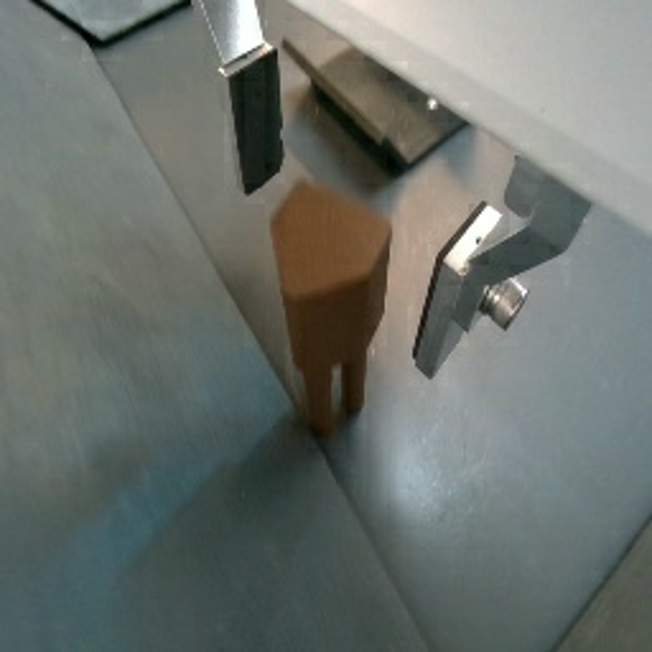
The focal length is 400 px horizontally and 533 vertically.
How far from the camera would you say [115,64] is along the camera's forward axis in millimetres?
384

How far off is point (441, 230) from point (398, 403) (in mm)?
102

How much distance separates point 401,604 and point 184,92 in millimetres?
346

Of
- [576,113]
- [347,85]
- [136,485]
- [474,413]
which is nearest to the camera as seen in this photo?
[576,113]

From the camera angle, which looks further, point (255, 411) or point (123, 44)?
point (123, 44)

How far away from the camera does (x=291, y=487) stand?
0.173 m

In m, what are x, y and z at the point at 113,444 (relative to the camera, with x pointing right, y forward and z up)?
(-0.072, 0.138, -0.031)

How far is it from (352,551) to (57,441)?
11.7cm

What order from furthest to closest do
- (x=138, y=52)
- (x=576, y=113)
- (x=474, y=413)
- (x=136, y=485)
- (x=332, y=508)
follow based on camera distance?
(x=138, y=52) → (x=474, y=413) → (x=332, y=508) → (x=136, y=485) → (x=576, y=113)

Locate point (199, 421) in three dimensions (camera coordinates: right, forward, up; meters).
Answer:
(-0.050, 0.166, -0.030)

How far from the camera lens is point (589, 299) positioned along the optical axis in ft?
0.778

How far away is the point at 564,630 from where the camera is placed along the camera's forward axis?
17.0 cm

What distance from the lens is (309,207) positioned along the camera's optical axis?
14.1 cm

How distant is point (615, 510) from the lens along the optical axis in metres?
0.188

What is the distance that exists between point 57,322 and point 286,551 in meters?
0.113

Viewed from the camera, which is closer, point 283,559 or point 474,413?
point 283,559

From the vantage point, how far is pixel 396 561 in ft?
0.610

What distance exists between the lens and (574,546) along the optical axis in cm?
18.3

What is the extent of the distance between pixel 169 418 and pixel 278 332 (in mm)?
95

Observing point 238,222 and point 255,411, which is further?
point 238,222

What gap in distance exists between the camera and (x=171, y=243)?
0.241 m

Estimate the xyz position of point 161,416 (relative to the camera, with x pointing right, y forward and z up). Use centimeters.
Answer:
(-6.2, 15.6, -2.7)

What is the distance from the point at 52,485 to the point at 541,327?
0.242 m
